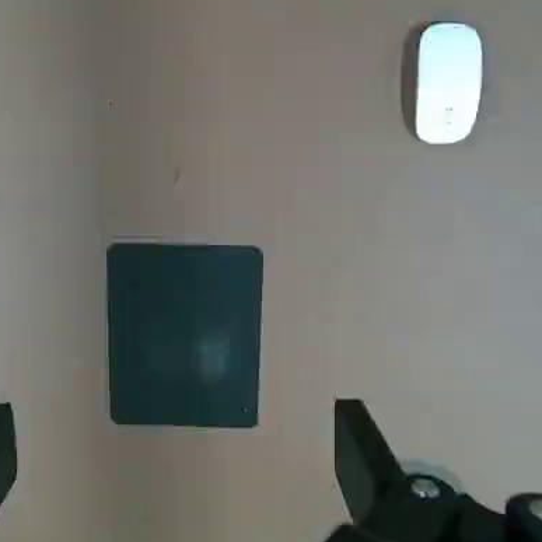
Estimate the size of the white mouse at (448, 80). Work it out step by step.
Actual size ~ 11.2 cm
Edge pixels: (448, 23), (448, 143)
Size in pixels = 143 - 23 = 120 px
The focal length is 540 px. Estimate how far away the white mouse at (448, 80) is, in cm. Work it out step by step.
Distance = focal length * actual size / size in pixels = 540 * 11.2 / 120 = 50.4 cm
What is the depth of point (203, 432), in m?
0.603
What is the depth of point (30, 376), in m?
0.600
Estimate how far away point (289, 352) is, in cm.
58.3
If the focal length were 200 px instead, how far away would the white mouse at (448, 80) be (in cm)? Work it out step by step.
Distance = focal length * actual size / size in pixels = 200 * 11.2 / 120 = 18.7 cm
